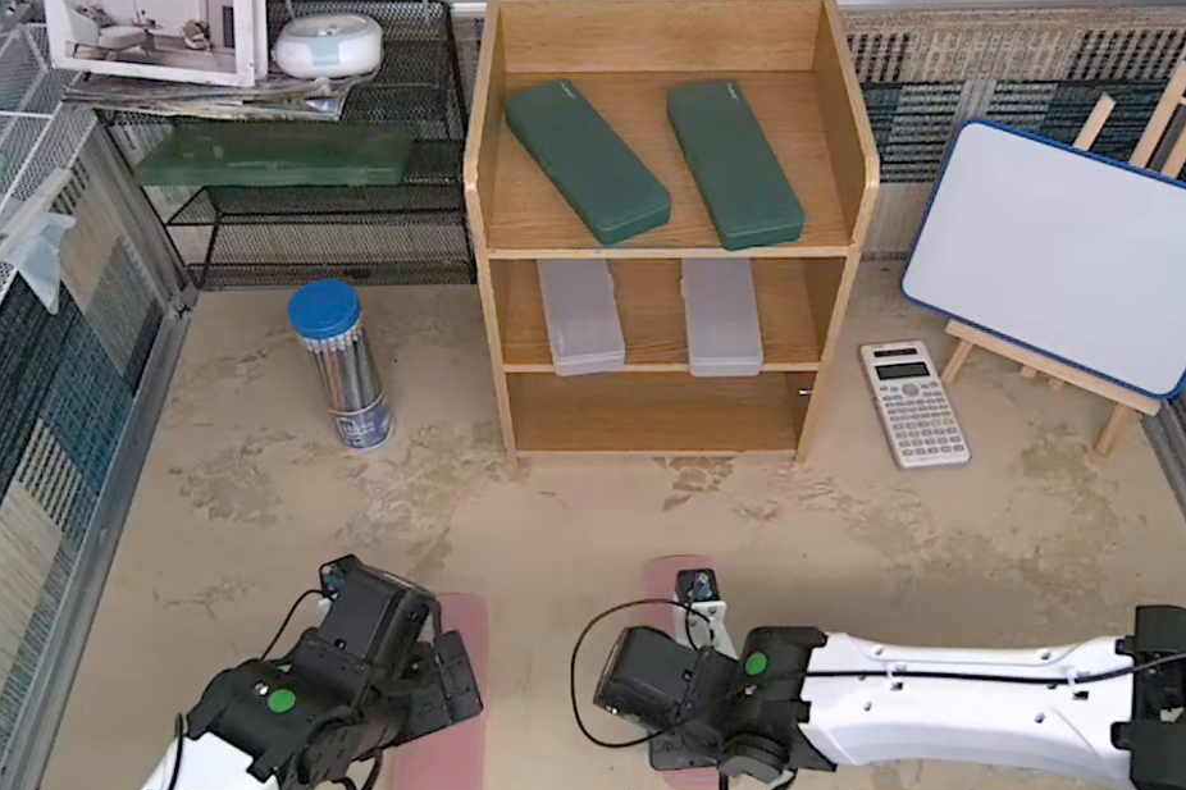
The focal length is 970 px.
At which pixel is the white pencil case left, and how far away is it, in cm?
(583, 319), 93.3 cm
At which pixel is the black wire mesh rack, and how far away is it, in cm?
(231, 237), 120.8 cm
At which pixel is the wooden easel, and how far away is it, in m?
(966, 338), 1.065 m
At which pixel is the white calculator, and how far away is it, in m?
(915, 409), 1.076 m
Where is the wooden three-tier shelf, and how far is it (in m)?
(683, 187), 0.858 m
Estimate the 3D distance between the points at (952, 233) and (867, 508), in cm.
30.6
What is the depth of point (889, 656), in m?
0.560
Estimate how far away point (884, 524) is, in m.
1.009
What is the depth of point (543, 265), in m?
0.973
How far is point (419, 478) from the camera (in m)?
1.048
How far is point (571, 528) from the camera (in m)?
1.014
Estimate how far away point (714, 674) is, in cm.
64.6
